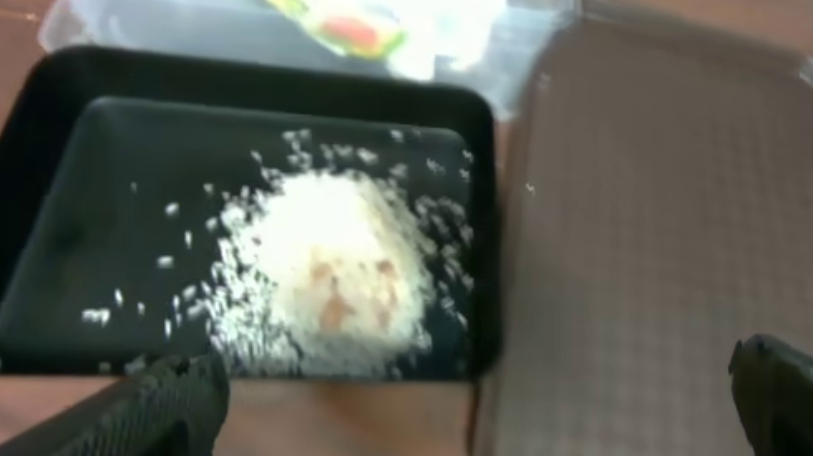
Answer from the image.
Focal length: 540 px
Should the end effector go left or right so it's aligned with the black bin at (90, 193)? It's left for the black bin at (90, 193).
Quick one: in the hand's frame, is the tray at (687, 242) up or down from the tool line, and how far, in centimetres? It's 13.7 cm down.
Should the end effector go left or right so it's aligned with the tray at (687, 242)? It's right for the tray at (687, 242).
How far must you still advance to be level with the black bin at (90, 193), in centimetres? 20.5 cm or so.
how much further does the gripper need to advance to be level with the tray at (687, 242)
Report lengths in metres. Approximately 0.250 m.
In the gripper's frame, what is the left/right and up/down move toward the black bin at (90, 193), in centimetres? It's 22.5 cm left and 7.4 cm down.
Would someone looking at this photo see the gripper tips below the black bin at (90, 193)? Yes.
